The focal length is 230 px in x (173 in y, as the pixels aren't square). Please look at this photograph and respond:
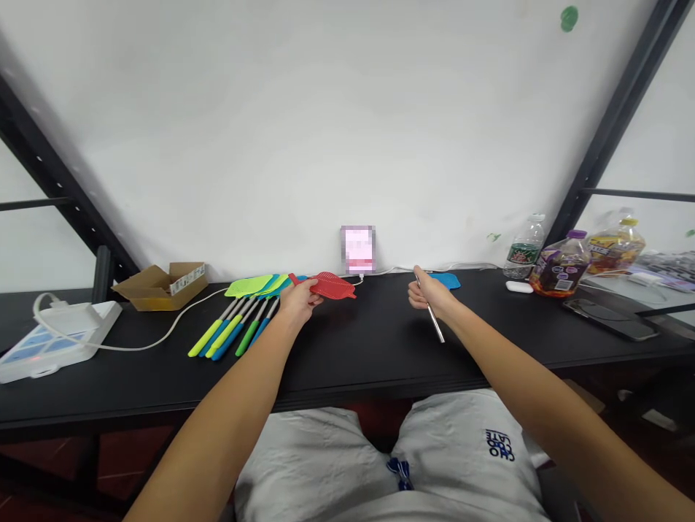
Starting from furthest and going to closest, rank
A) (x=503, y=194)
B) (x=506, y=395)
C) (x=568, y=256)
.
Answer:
(x=503, y=194), (x=568, y=256), (x=506, y=395)

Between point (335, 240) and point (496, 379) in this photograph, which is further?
point (335, 240)

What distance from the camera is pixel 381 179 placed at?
57.4 cm

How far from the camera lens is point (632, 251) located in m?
0.52

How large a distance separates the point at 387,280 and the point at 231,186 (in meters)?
0.51

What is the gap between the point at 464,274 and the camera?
703 mm

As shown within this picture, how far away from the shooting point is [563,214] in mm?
582

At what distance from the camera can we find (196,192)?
0.59m

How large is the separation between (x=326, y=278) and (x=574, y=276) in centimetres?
54.6

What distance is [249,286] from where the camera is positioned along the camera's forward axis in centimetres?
61.6

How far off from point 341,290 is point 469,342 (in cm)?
26.5

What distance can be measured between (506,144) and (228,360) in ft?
2.66

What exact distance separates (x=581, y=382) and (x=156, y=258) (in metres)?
1.57

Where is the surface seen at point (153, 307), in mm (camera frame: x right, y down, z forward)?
(-417, 133, 560)

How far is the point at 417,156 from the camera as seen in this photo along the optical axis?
53.9 cm

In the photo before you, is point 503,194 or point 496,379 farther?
point 503,194

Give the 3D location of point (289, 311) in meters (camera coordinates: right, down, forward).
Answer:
(-0.094, 0.112, 0.399)

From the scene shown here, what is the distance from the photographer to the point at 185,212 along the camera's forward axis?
613 millimetres

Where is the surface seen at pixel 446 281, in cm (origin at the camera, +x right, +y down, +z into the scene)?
(26.5, 7.2, 58.9)

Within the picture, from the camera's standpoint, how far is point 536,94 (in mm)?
450

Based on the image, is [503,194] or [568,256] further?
[503,194]

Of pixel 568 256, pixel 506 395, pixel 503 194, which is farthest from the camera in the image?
pixel 503 194

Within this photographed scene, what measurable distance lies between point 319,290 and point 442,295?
0.793ft
